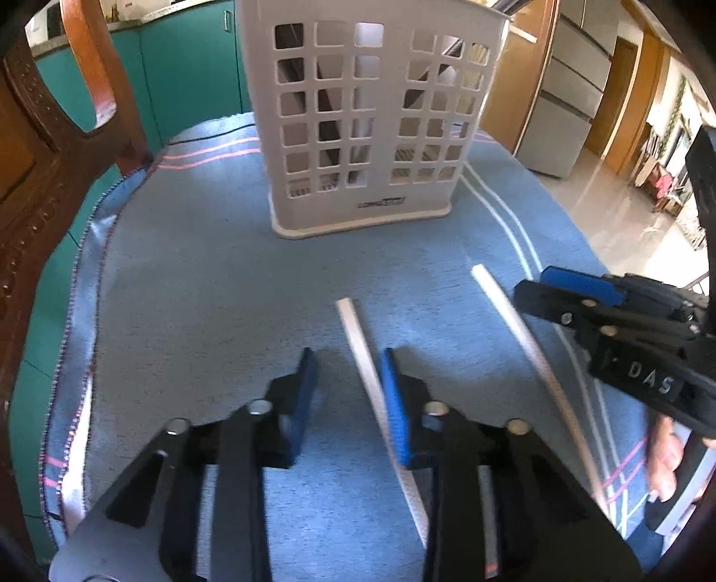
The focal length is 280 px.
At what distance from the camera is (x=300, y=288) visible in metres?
0.153

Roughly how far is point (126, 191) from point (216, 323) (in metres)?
0.186

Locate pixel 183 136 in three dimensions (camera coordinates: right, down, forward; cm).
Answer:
(-16.4, -15.5, 21.2)

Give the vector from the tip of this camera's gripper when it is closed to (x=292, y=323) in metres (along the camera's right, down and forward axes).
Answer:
(-0.027, -0.017, 0.009)

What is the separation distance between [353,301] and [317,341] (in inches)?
1.19

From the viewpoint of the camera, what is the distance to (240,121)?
222 millimetres

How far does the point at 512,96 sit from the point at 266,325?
0.905 m

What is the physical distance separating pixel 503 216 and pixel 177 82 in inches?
50.40

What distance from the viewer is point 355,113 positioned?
118 millimetres

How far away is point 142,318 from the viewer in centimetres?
12.5

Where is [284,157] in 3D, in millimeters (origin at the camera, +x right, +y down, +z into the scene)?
(-33, -69, 131)

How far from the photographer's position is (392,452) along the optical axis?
0.103 meters

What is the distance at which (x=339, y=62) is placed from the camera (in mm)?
94

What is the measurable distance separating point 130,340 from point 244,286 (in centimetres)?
7.6

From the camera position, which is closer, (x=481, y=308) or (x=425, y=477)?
(x=425, y=477)

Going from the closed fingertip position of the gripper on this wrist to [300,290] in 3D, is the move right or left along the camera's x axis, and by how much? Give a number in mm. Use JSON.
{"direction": "left", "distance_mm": 25}

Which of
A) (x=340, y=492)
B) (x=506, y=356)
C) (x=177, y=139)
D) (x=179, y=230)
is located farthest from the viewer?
(x=177, y=139)

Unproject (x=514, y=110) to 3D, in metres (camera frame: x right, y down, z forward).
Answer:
(0.497, -0.527, 0.573)

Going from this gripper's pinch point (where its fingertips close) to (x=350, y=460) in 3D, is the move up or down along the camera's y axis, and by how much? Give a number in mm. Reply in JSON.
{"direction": "down", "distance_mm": 38}

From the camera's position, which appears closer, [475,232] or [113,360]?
[113,360]

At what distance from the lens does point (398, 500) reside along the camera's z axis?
90mm

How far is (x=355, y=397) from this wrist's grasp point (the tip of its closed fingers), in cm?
1.9

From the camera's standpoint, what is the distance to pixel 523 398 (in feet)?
0.374

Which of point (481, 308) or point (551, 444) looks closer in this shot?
point (551, 444)

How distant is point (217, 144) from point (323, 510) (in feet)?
0.921

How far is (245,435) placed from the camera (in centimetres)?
6.5

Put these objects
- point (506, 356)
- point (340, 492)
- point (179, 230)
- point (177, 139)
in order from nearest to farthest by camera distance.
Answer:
point (340, 492) → point (506, 356) → point (179, 230) → point (177, 139)
